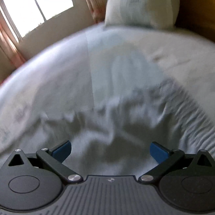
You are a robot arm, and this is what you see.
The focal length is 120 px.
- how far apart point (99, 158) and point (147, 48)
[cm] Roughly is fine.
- 36 centimeters
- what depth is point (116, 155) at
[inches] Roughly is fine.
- 6 inches
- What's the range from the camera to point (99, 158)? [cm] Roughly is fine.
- 16 centimeters
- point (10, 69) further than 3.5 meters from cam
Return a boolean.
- false
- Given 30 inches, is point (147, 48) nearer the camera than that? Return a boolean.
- true
